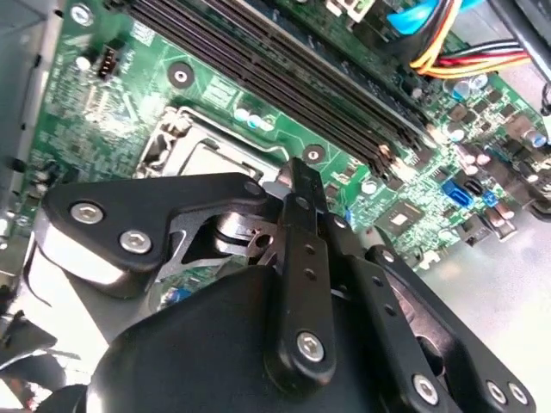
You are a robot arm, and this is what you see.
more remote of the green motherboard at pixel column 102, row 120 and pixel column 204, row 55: green motherboard at pixel column 102, row 120
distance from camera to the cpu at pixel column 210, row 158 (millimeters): 173
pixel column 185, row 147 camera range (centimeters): 17
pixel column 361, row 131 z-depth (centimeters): 16
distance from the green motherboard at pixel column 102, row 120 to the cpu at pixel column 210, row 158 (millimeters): 55
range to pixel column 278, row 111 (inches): 6
